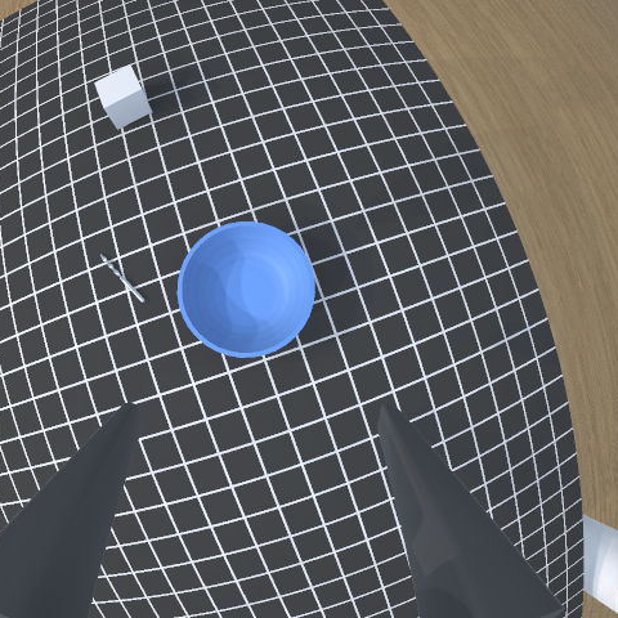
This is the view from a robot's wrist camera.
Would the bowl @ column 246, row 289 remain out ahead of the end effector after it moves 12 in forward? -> nope
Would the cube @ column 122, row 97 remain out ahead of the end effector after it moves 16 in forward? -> nope
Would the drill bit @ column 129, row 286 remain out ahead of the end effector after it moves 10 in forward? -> nope
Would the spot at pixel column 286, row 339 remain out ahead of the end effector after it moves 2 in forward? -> yep
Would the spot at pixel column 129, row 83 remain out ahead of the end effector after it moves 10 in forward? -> nope
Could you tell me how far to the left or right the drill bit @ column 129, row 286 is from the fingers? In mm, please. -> 96 mm to the left
